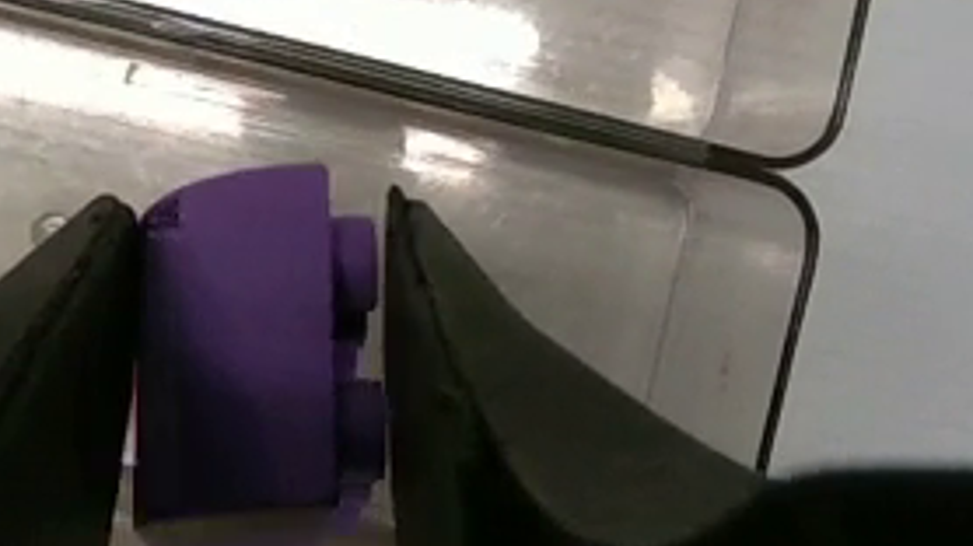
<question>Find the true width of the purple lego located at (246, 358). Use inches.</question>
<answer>roughly 0.8 inches</answer>
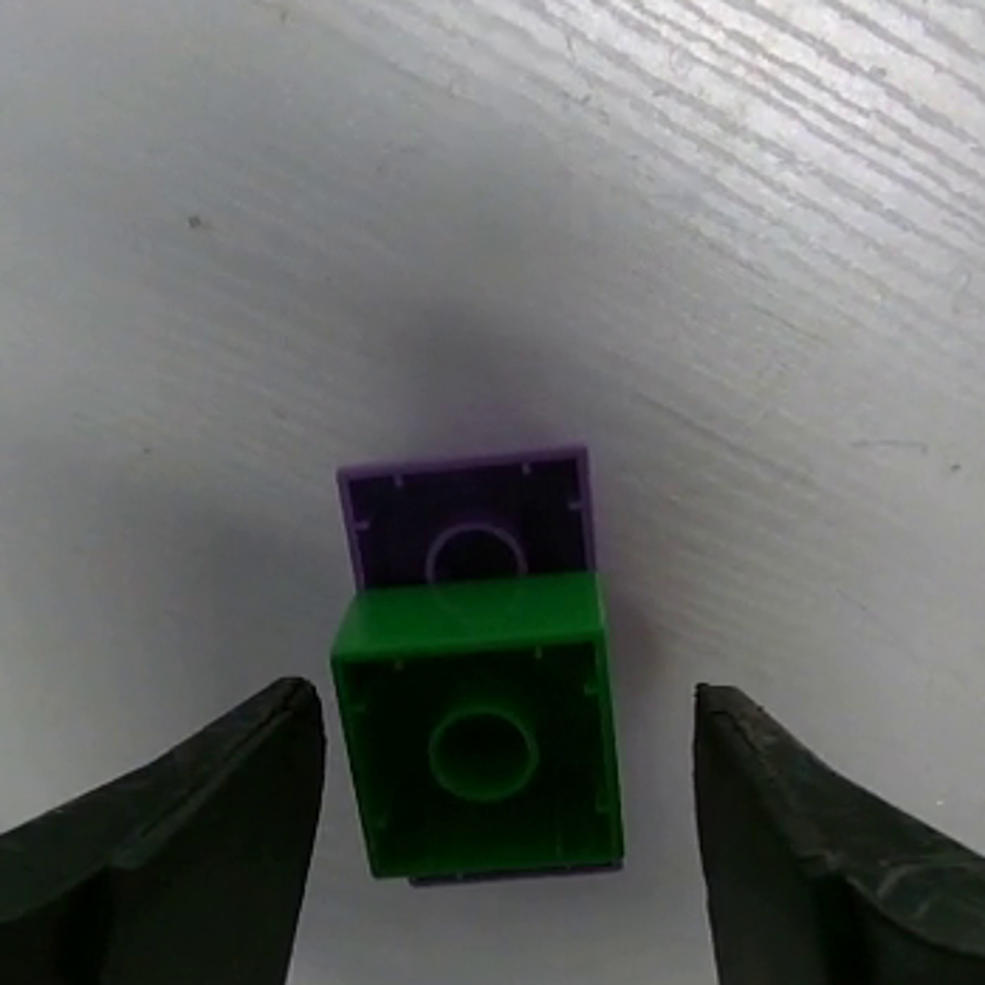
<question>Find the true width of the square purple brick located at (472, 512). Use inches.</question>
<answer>roughly 0.6 inches</answer>
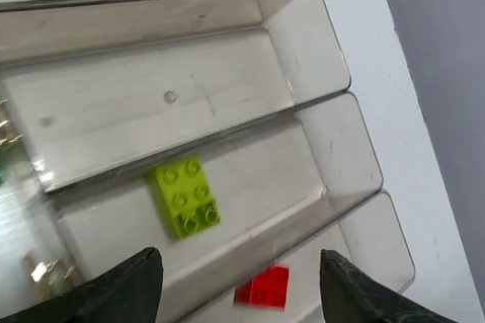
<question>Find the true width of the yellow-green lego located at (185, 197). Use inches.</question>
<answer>roughly 1.4 inches</answer>
